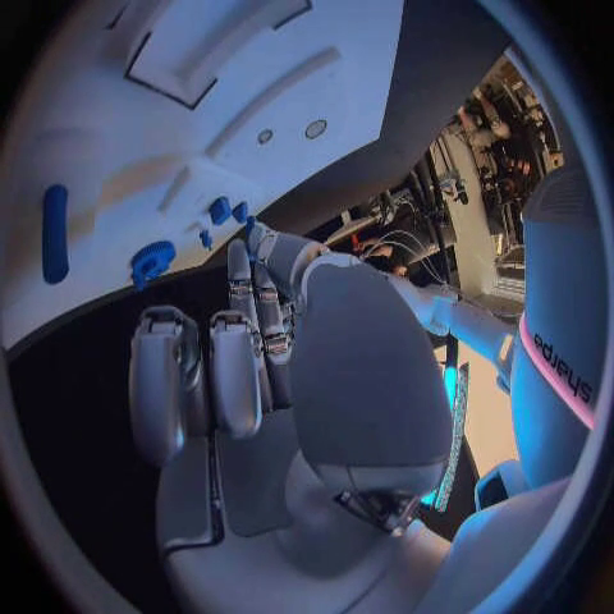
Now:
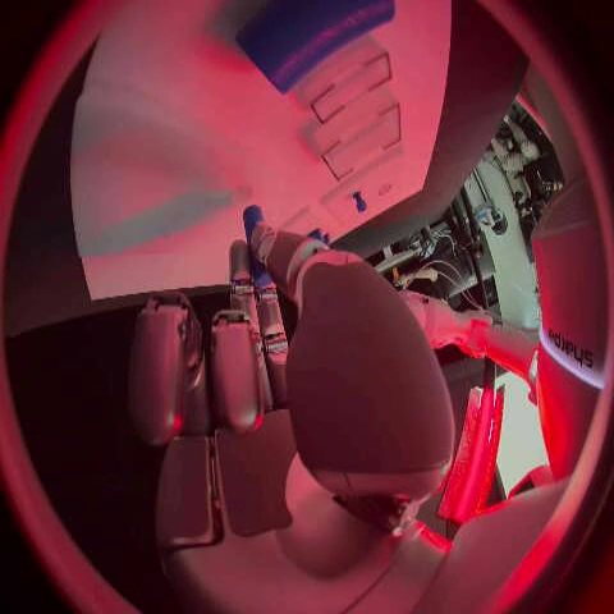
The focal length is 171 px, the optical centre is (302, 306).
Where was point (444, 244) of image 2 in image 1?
[404, 211]
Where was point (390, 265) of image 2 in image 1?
[349, 231]
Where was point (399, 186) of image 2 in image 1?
[343, 129]
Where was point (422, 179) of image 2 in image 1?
[379, 124]
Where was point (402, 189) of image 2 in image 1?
[349, 136]
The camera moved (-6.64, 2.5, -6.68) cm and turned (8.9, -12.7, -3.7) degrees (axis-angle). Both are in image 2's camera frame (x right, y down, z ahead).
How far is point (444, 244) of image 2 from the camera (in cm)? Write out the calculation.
Match in image 1: (404, 211)
Lens distortion: too large to triangulate
Depth by eye ≈ 116.4 cm
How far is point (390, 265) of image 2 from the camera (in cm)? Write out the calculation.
Match in image 1: (349, 231)
Lens distortion: too large to triangulate
Depth by eye ≈ 152.2 cm
